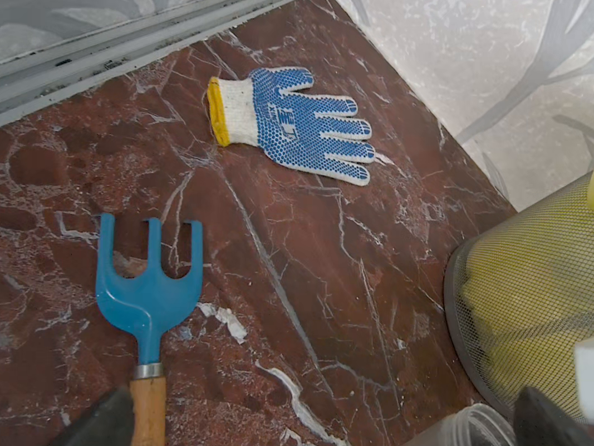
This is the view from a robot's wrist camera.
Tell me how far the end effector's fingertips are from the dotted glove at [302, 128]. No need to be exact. around 14 in
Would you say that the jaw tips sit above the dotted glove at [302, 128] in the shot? no
